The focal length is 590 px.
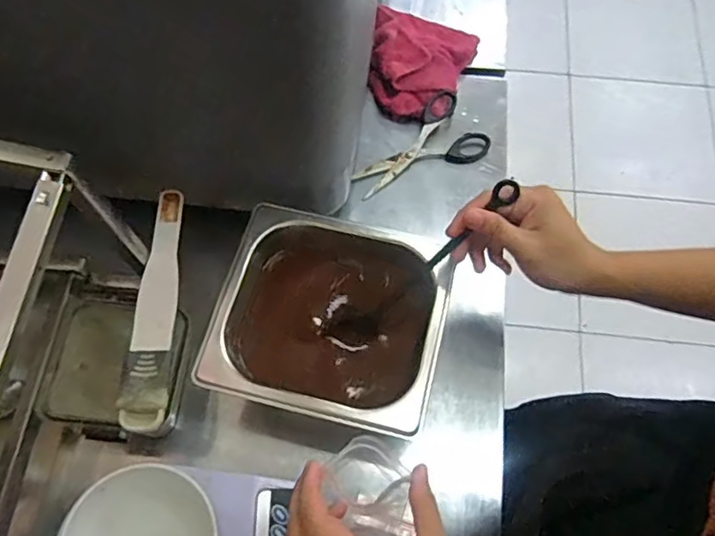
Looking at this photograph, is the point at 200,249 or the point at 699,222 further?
the point at 699,222

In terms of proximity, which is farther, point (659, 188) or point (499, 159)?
point (659, 188)

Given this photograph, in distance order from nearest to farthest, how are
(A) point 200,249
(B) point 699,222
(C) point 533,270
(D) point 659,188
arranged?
(C) point 533,270, (A) point 200,249, (B) point 699,222, (D) point 659,188

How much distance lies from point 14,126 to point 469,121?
0.44m

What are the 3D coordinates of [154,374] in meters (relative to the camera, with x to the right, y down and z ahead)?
(-0.156, 0.082, 0.454)

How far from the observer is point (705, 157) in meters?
1.70

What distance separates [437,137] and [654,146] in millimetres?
1328

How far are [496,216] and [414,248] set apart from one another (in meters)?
0.08

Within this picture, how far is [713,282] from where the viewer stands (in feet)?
1.38

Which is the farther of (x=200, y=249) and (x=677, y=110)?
(x=677, y=110)

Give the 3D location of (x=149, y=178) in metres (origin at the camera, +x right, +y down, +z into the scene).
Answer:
(-0.194, -0.083, 0.550)

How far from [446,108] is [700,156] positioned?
4.567 feet

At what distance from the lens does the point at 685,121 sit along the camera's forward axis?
1684 millimetres

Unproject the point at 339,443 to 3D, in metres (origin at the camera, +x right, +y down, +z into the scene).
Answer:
(-0.016, 0.152, 0.512)

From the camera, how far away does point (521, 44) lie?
1.68 m

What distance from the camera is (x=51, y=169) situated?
14.59 inches

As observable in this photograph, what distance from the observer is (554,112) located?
1707 millimetres

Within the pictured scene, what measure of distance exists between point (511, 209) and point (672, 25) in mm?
1704

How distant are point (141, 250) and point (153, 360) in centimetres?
9.5

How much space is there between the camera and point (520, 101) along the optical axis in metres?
1.71

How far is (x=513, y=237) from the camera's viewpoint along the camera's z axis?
424 millimetres

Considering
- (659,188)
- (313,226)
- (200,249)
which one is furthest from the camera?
(659,188)

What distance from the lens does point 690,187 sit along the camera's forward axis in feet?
5.65
